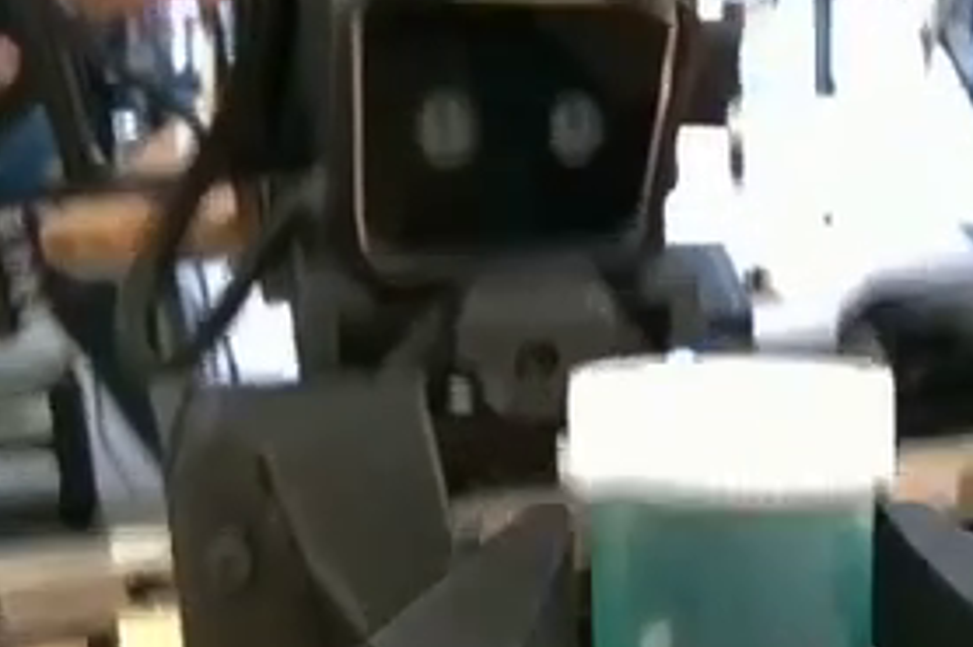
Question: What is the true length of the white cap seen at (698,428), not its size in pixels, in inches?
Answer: About 1 in.

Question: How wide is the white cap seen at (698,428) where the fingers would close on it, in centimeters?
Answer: About 1 cm.

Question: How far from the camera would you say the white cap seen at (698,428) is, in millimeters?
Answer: About 85 mm.

